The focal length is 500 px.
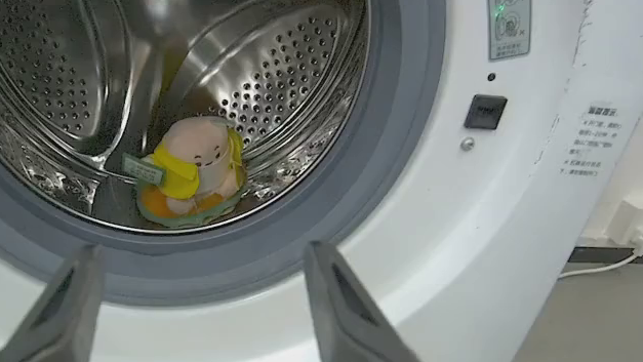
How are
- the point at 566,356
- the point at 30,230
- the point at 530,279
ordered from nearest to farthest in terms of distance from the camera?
the point at 30,230, the point at 530,279, the point at 566,356

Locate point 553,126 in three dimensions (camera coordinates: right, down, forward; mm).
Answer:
(147, -33, 368)

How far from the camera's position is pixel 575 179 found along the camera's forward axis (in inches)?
15.30

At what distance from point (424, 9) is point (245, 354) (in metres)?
0.283

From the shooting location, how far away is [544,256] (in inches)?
16.22

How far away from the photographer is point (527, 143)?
0.381 metres

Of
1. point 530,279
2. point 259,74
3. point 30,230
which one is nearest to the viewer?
point 30,230

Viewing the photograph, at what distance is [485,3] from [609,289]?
40.79 inches

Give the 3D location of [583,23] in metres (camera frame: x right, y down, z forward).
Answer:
(0.149, -0.090, 0.341)

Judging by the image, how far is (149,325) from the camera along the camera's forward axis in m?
0.377

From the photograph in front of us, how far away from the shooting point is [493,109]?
1.221 ft

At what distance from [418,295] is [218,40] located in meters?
0.367

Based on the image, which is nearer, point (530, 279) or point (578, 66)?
point (578, 66)

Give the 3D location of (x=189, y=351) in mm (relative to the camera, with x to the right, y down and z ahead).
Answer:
(-108, 140, 395)

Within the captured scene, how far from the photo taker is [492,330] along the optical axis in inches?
17.17

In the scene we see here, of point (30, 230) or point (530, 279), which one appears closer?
point (30, 230)

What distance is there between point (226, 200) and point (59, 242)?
27.6 centimetres

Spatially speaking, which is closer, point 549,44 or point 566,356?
point 549,44

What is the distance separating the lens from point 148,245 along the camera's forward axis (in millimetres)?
410

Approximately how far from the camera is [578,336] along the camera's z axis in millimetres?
1005

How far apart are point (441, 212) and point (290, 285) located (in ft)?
0.407

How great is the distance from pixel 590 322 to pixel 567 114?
0.836 m

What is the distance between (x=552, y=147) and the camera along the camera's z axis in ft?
1.220
